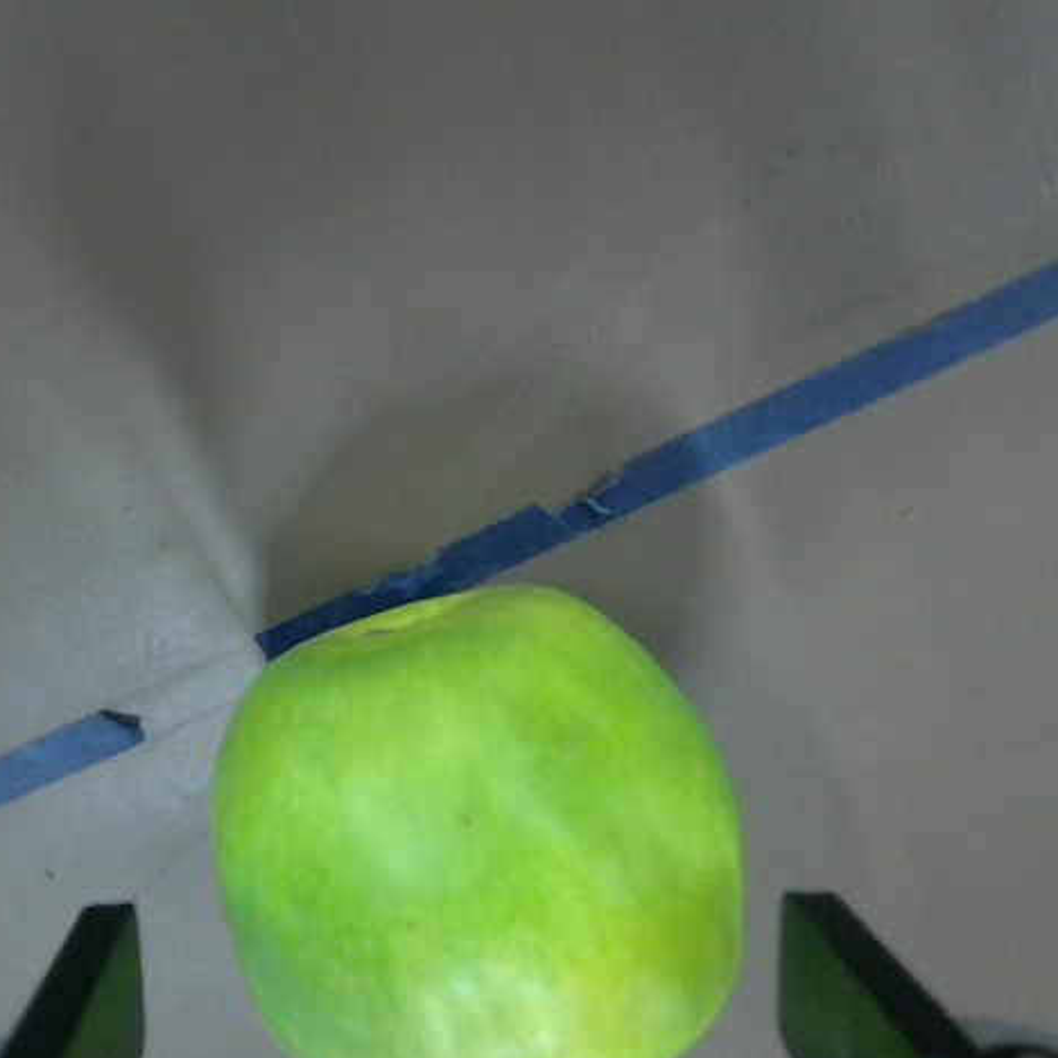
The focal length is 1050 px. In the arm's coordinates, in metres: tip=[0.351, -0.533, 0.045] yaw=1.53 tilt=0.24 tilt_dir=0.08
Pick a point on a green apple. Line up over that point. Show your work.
Green apple: at (473, 814)
Where the gripper would land: (452, 921)
Gap right in the image ≈ 0.001 m
Gap up in the image ≈ 0.029 m
Image right, in the arm's axes = (cos(yaw), sin(yaw)) = (cos(1.53), sin(1.53)) = (0.041, 0.999)
Image up, in the arm's axes = (-sin(yaw), cos(yaw)) = (-0.999, 0.041)
Move = gap right × image right + gap up × image up = 0.001 × (0.041, 0.999) + 0.029 × (-0.999, 0.041) = (-0.029, 0.002) m
Goal = tip + move = (0.351, -0.533) + (-0.029, 0.002) = (0.322, -0.531) m
Distance to move = √((-0.029)² + 0.002²) = 0.029 m
Lined up before moving (within 0.02 m)? 0.029 ≥ 0.02, so no
